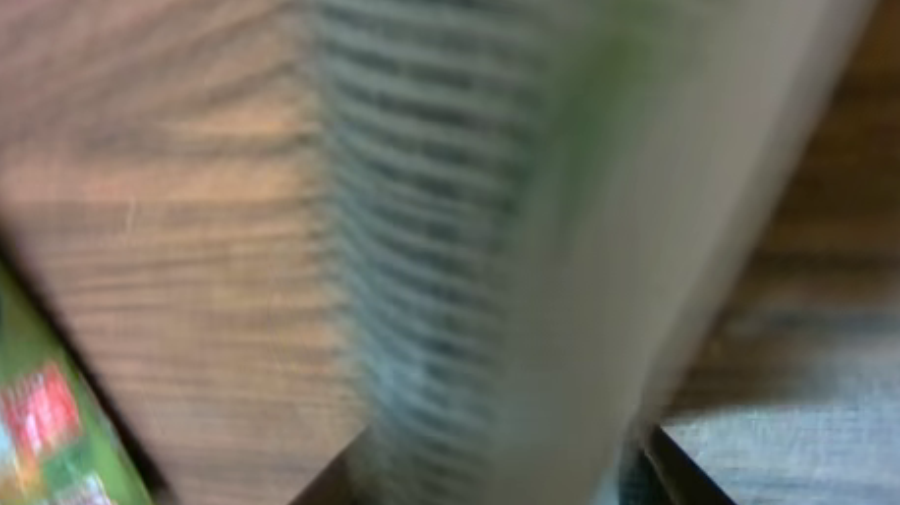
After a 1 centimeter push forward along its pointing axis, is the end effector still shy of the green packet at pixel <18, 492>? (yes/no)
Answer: Yes
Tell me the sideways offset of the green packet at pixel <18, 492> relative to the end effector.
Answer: Left 4.1 inches
